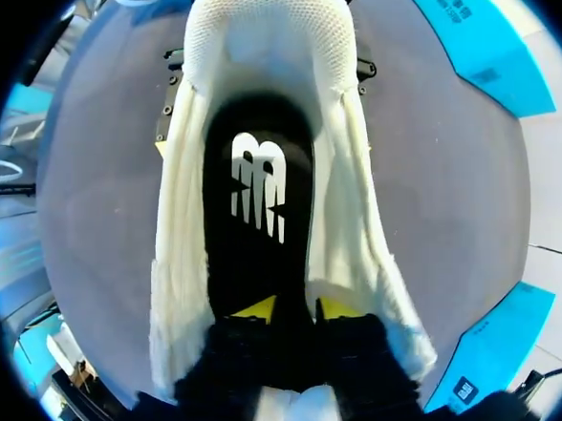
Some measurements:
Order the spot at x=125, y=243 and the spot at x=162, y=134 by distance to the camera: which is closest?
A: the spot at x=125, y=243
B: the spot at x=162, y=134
B

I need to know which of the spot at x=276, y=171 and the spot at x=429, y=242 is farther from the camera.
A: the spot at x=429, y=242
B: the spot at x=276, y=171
A

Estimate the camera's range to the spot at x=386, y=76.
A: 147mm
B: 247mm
A

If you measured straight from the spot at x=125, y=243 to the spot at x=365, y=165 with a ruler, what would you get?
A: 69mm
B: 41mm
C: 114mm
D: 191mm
D

